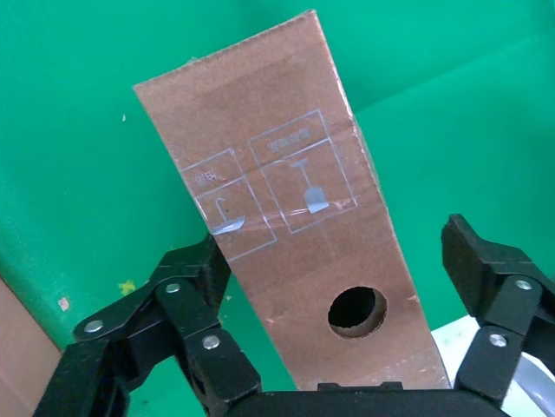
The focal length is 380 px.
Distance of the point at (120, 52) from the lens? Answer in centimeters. 29.8
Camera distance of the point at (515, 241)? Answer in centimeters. 39.5
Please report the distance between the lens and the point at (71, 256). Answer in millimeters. 352
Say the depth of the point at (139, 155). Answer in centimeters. 32.7
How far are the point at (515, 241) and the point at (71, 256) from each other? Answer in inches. 17.7
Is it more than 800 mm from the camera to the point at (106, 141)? Nope.
